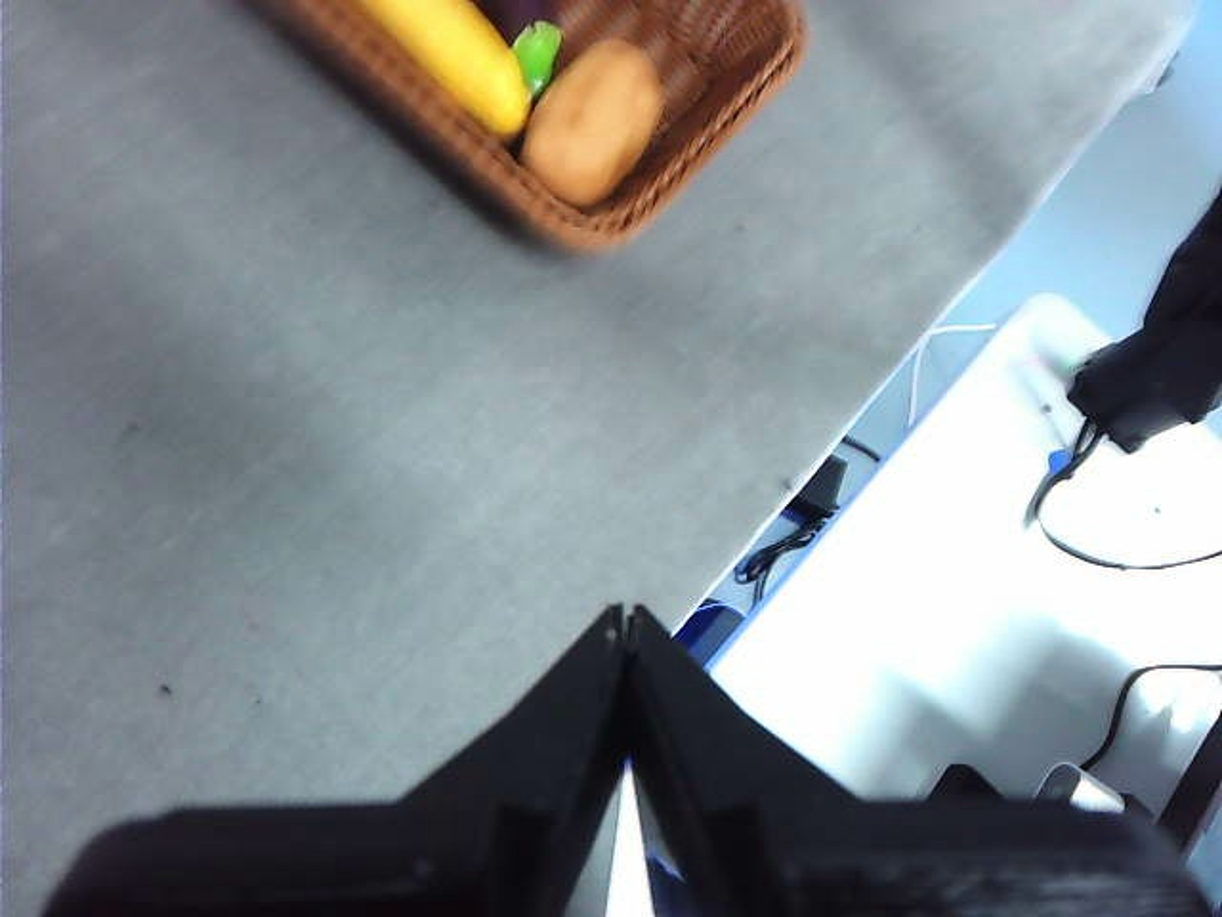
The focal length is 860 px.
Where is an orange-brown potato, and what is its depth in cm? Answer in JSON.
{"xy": [592, 125], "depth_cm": 49.7}
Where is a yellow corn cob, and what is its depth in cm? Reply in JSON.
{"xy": [447, 37], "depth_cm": 47.9}
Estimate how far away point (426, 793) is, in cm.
8.0
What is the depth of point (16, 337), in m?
0.409
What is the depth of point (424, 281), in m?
0.471
